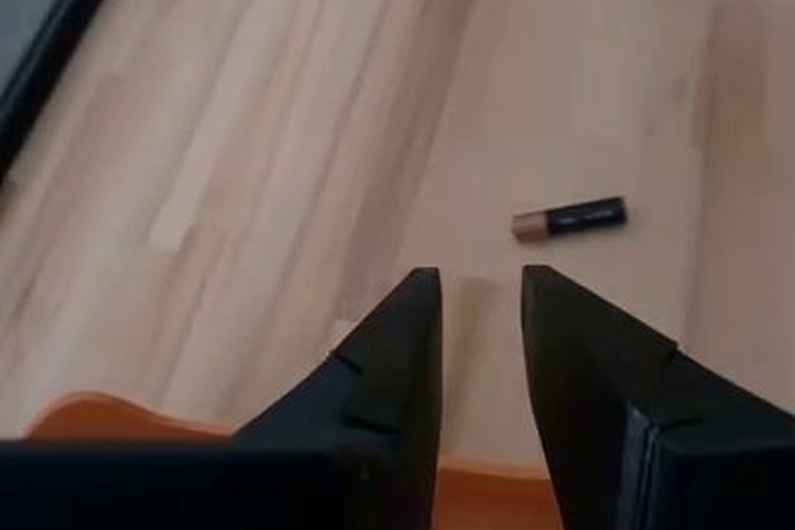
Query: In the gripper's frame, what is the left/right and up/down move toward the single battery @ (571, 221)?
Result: Right 50 mm, down 44 mm.
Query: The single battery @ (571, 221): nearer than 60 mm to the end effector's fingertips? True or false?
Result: False.
